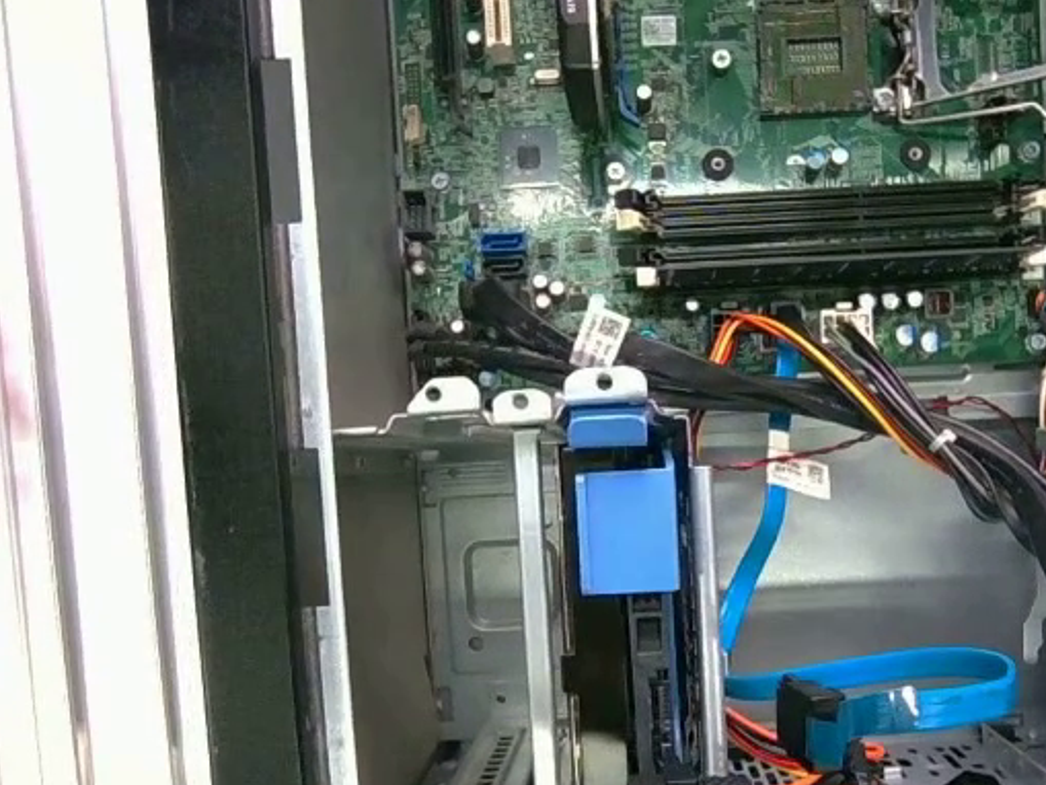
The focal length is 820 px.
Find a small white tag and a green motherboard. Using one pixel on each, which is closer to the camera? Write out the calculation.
Small white tag: at (798, 475), depth ~ 26.9 cm
Green motherboard: at (734, 95), depth ~ 30.7 cm
Depths: 26.9 < 30.7
Closer to the camera: small white tag
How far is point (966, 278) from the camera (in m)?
0.31
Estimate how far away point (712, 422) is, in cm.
27.2
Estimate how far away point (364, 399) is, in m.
0.24
